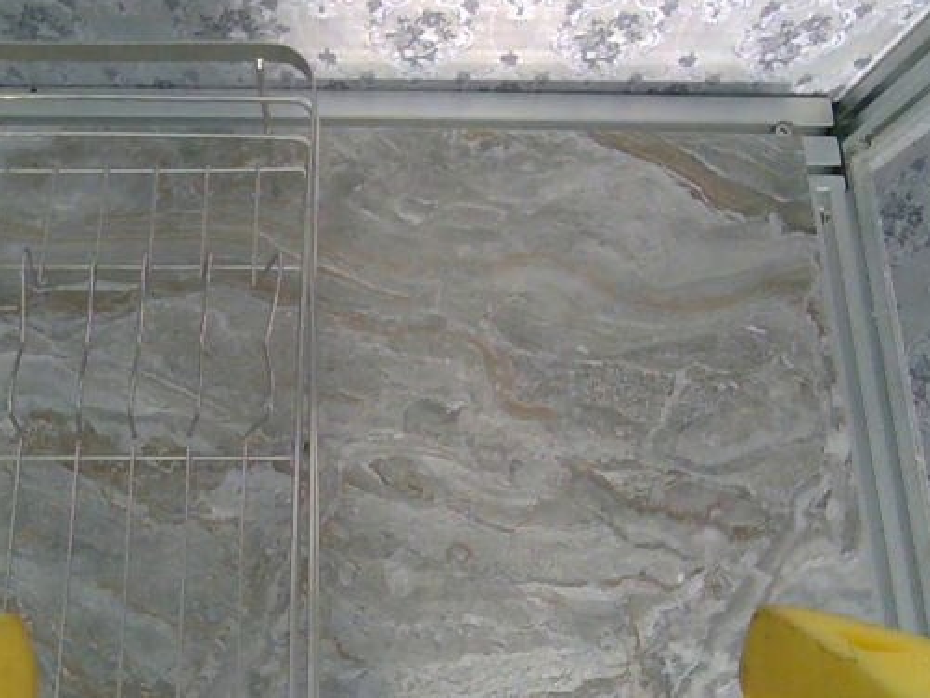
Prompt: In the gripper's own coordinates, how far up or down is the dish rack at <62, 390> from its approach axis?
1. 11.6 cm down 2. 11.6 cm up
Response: 1

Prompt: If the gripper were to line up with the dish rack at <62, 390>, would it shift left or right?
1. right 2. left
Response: 2

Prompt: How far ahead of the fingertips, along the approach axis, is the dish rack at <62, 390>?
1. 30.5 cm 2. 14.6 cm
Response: 1

